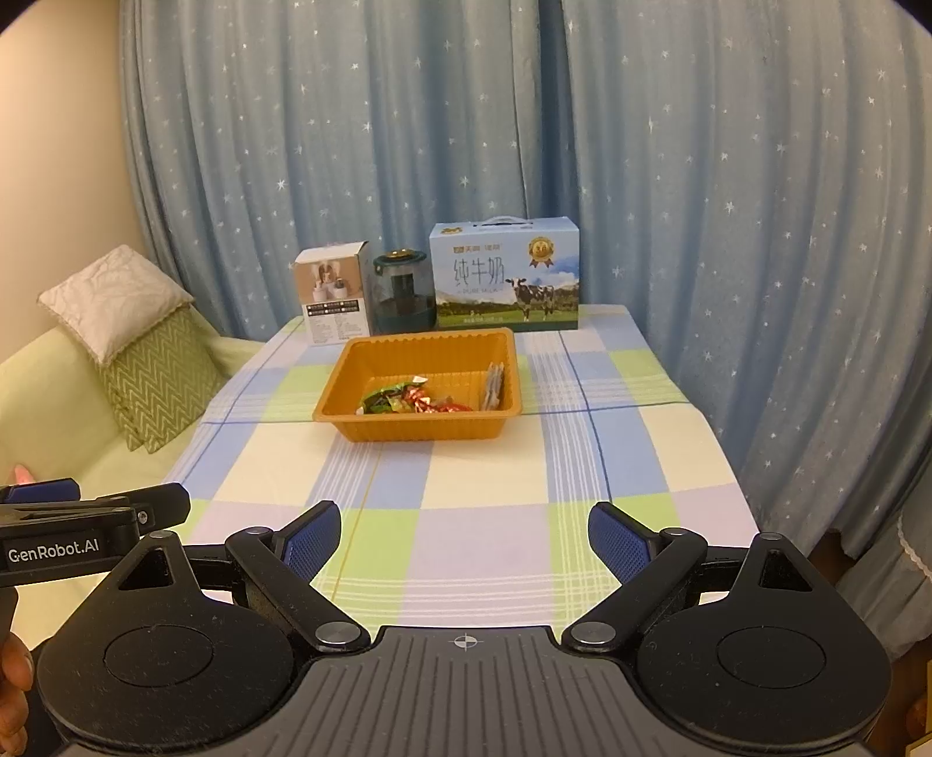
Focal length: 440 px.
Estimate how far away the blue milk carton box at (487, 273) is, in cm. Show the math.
True size ≈ 27.3 cm
Opposite edges: (433, 273), (579, 273)
Size in the image = 579 - 433 = 146 px
Depth = focal length · true size / size in the image = 440 · 27.3 / 146 = 82.3 cm
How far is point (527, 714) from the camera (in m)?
0.042
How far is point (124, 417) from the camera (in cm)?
112.4
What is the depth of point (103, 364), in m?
0.972
